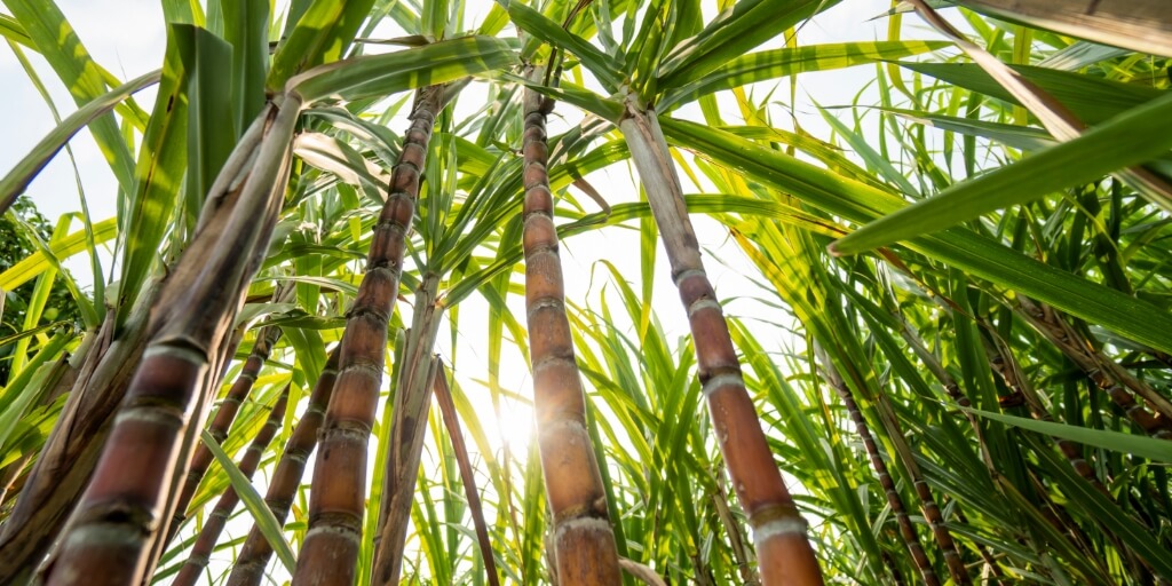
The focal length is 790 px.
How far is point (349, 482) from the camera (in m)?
1.171
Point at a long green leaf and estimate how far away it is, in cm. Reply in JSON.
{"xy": [403, 69], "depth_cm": 151.8}
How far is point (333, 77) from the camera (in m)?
1.363
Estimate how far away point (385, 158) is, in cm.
184.6
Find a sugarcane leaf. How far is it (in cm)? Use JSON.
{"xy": [157, 173], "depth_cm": 143.3}
